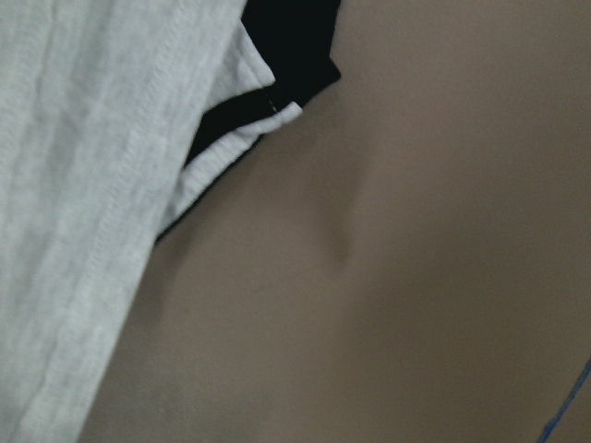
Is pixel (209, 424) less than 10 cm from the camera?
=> No
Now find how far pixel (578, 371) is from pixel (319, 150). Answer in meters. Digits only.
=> 0.245
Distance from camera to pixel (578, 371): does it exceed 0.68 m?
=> No
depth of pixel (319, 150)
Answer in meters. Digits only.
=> 0.189
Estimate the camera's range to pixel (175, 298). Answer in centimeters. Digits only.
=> 18.9
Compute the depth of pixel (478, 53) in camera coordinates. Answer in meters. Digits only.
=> 0.198
